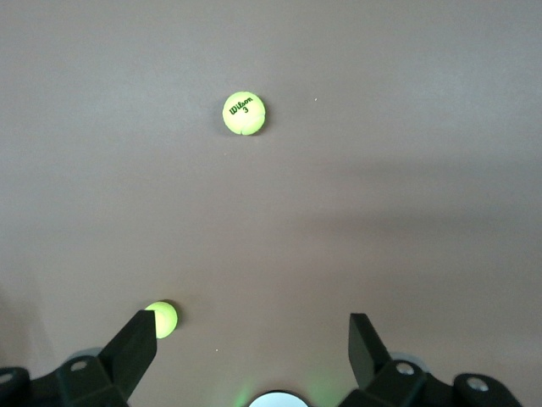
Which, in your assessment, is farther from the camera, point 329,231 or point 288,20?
point 329,231

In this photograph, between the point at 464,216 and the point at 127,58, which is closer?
the point at 127,58

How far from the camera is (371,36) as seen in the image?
535mm

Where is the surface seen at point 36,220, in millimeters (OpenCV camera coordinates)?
(-455, 26, 625)

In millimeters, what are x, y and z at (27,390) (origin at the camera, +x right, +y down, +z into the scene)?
(-77, 57, 102)

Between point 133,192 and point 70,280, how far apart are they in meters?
0.23

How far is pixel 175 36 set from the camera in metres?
0.54

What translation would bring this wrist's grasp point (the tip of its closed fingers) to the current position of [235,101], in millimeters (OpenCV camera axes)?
(-49, -227, 348)

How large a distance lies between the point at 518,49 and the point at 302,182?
0.41m

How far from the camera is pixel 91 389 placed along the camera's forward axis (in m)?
0.10

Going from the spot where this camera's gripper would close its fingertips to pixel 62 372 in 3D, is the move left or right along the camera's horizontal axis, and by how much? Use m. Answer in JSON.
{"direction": "left", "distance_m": 0.056}

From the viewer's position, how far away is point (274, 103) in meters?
0.56

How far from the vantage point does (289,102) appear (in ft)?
1.84

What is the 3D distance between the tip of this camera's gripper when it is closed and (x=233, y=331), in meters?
0.54

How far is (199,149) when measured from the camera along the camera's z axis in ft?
1.92

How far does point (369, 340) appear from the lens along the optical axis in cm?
12.5

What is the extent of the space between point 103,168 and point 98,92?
13.2cm

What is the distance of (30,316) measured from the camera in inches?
26.55

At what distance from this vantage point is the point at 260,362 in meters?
0.68

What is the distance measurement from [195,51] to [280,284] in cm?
44.6

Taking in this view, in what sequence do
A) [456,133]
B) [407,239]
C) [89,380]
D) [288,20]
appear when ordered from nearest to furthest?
[89,380], [288,20], [456,133], [407,239]

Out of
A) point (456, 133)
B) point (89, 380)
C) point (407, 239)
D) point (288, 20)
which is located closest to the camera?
point (89, 380)

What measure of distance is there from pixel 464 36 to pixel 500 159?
220 mm

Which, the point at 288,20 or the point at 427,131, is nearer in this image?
the point at 288,20

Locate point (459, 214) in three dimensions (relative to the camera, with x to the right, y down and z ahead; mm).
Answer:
(342, 14, 600)

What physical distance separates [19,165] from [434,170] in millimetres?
755

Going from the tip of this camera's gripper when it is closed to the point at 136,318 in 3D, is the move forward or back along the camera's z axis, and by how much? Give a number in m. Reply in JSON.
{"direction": "back", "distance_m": 0.024}
